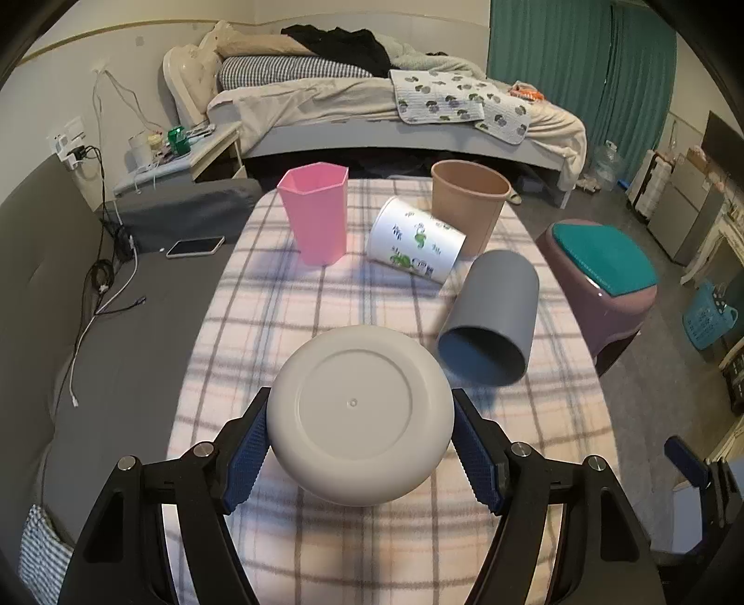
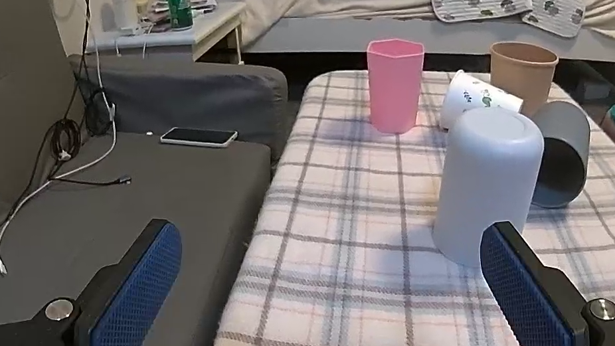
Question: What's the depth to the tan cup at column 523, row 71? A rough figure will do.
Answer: ~43 centimetres

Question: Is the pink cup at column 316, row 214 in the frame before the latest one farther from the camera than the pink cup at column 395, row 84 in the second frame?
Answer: No

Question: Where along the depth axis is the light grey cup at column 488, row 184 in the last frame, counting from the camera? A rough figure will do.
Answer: ~25 centimetres

